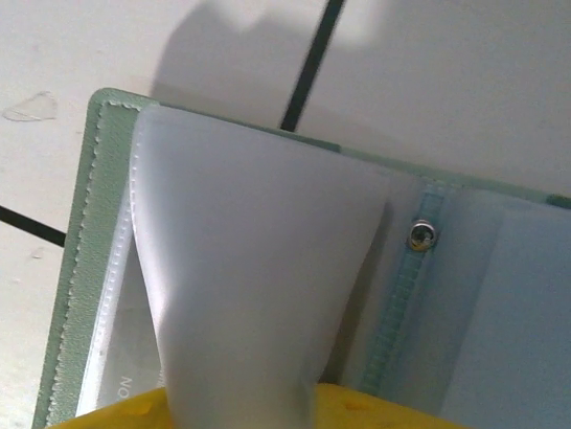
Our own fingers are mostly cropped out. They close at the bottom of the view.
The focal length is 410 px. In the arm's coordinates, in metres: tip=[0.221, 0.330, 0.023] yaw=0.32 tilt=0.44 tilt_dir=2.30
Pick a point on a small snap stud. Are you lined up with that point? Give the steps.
Small snap stud: at (419, 235)
Spot straight below the gripper: (245, 408)
Offset right in the picture ~ 0.038 m
Offset up in the picture ~ 0.038 m
Picture right, in the arm's axes = (cos(yaw), sin(yaw)) = (cos(0.32), sin(0.32)) = (0.949, 0.315)
Picture up, in the arm's axes = (-sin(yaw), cos(yaw)) = (-0.315, 0.949)
Move = offset right * picture right + offset up * picture up = 0.038 * (0.949, 0.315) + 0.038 * (-0.315, 0.949) = (0.024, 0.048) m
New position = tip + move = (0.221, 0.330) + (0.024, 0.048) = (0.245, 0.378) m
Distance to move = sqrt(0.024**2 + 0.048**2) = 0.054 m
Lined up (within 0.02 m)? 0.054 >= 0.02, so no
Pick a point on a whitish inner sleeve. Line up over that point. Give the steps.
Whitish inner sleeve: at (247, 293)
Spot straight below the gripper: (245, 408)
Offset right in the picture ~ 0.002 m
Offset up in the picture ~ 0.027 m
Picture right, in the arm's axes = (cos(yaw), sin(yaw)) = (cos(0.32), sin(0.32)) = (0.949, 0.315)
Picture up, in the arm's axes = (-sin(yaw), cos(yaw)) = (-0.315, 0.949)
Move = offset right * picture right + offset up * picture up = 0.002 * (0.949, 0.315) + 0.027 * (-0.315, 0.949) = (-0.007, 0.026) m
New position = tip + move = (0.221, 0.330) + (-0.007, 0.026) = (0.214, 0.356) m
Distance to move = sqrt((-0.007)**2 + 0.026**2) = 0.027 m
Lined up before the move (within 0.02 m)? 0.027 >= 0.02, so no
